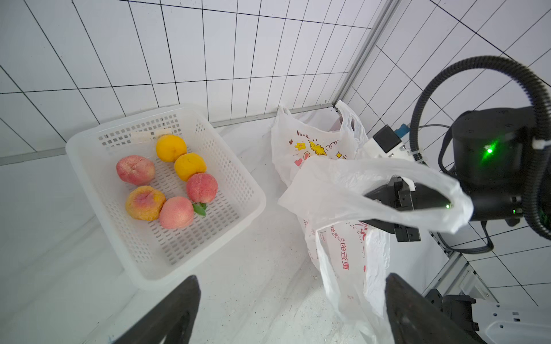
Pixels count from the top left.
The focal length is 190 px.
Tell me whether the green leaf at (199, 210) is left or right of the end effector.
A: right B: left
B: left
What left-right shift would put the TCP in line with the white perforated plastic basket at (238, 184)?
A: 4.5 inches to the right B: 4.5 inches to the left
B: 4.5 inches to the left
How far does the hand need to go straight ahead to be even with the green leaf at (199, 210)?
A: 38.4 inches B: 20.8 inches C: 11.2 inches D: 6.1 inches
C: 11.2 inches
